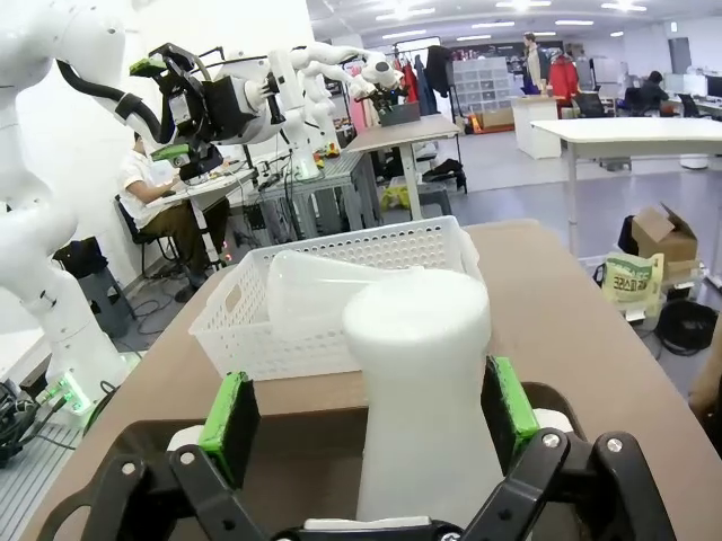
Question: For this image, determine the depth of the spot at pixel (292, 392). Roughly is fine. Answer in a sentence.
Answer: Seen from the camera, the spot at pixel (292, 392) lies at a depth of 38 centimeters.

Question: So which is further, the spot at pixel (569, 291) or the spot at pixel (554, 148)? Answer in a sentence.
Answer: As for the spot at pixel (569, 291) and the spot at pixel (554, 148), the farther away is the spot at pixel (554, 148).

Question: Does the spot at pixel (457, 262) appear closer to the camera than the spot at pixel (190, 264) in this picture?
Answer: yes

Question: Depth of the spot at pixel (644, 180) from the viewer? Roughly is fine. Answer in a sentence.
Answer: The spot at pixel (644, 180) sits 352 centimeters from the camera.

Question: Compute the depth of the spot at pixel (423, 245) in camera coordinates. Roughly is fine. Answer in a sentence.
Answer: Looking through the camera, the spot at pixel (423, 245) is about 52 centimeters away.

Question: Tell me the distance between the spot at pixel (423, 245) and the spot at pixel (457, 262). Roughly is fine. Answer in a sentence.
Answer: A string stretched from the spot at pixel (423, 245) to the spot at pixel (457, 262) would measure 5 centimeters.

